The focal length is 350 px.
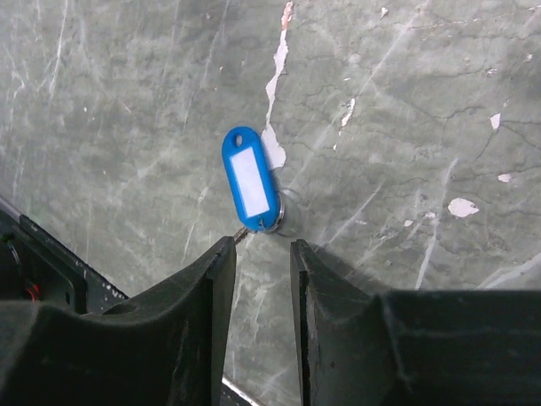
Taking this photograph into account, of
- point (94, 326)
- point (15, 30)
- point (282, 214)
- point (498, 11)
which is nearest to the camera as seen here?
point (94, 326)

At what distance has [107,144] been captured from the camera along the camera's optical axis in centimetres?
22.7

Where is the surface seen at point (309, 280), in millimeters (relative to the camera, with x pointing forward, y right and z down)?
(95, 11, 21)

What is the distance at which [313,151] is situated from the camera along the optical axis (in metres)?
0.143

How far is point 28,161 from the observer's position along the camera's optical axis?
301mm

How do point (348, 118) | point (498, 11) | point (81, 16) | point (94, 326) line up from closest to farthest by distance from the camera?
point (94, 326)
point (498, 11)
point (348, 118)
point (81, 16)

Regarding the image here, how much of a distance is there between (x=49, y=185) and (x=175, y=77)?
176 mm

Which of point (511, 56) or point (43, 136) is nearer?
point (511, 56)

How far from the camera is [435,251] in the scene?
0.122 meters

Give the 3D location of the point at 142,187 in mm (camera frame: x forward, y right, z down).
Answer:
(214, -78, -9)

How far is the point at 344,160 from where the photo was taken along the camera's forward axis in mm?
135

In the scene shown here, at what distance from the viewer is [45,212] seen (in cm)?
30.0

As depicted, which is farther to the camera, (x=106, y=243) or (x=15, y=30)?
(x=15, y=30)

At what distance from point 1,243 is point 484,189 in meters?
0.365

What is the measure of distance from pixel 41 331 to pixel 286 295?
0.451 ft

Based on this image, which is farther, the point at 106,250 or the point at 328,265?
the point at 106,250

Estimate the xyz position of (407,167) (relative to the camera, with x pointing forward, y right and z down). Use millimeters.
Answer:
(122, 49, -13)

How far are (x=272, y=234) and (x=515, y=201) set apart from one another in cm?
9.5

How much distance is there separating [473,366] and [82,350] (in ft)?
0.133

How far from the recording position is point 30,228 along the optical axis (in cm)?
31.7

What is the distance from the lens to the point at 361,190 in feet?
0.438

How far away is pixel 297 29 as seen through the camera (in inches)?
5.42

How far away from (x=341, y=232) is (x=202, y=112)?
91 mm
